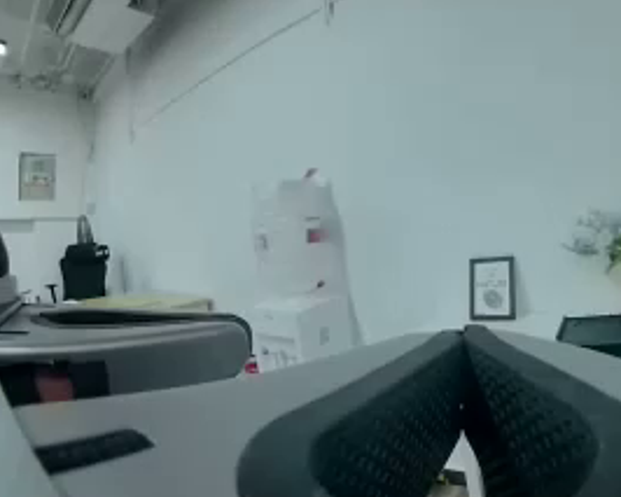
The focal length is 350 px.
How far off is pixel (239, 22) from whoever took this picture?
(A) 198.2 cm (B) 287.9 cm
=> A
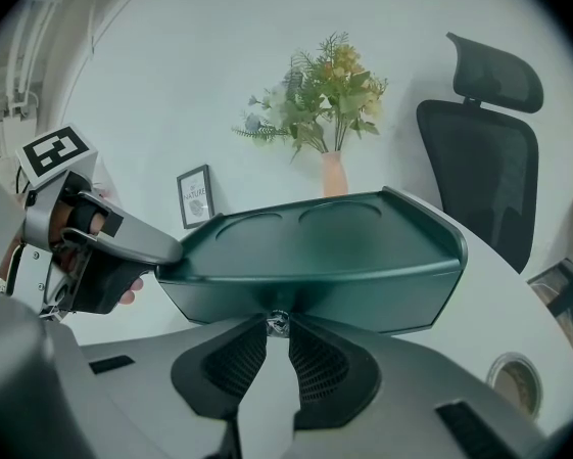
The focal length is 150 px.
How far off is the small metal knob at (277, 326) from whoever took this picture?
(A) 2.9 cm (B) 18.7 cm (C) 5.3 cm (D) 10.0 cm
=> D
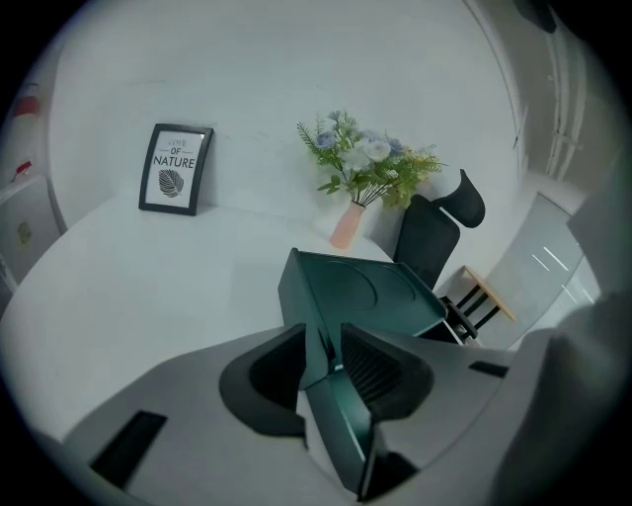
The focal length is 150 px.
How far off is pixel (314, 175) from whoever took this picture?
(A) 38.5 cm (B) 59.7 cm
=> A
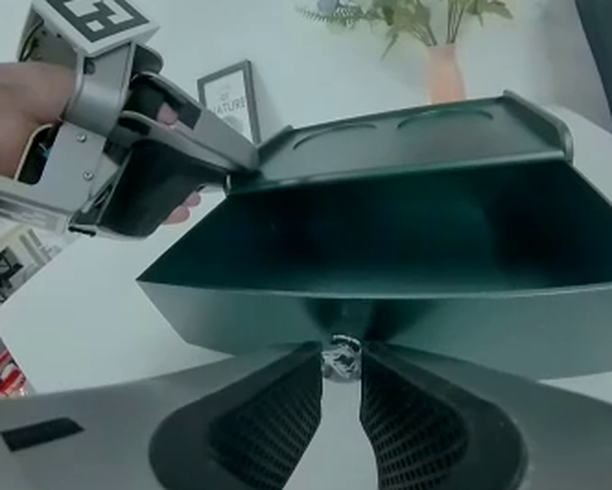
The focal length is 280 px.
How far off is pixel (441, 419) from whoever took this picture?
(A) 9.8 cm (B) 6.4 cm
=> B
